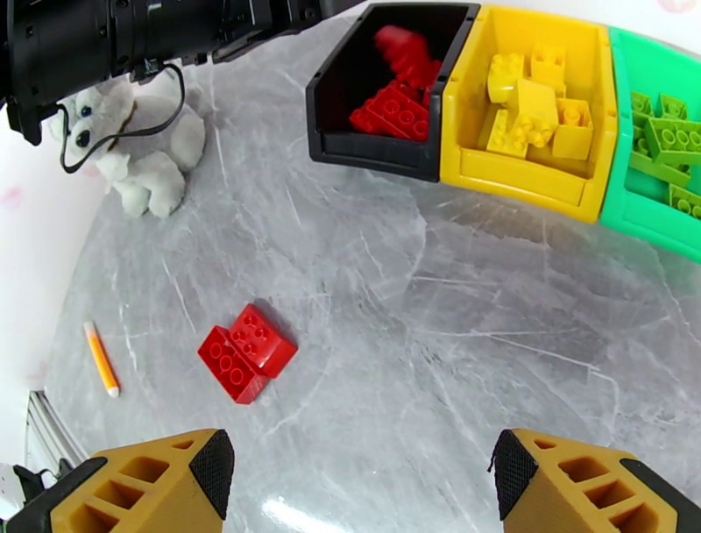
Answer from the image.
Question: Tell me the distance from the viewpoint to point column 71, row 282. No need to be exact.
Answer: It's about 48 centimetres away.

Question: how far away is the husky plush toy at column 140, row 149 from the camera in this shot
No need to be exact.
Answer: The camera is 34 centimetres from the husky plush toy at column 140, row 149.

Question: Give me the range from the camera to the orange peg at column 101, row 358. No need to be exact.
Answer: Its depth is about 36 centimetres.

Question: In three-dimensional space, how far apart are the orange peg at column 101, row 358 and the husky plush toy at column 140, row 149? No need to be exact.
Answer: approx 26 centimetres

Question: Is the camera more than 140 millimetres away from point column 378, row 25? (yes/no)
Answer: yes

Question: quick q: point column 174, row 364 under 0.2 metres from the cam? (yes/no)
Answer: no

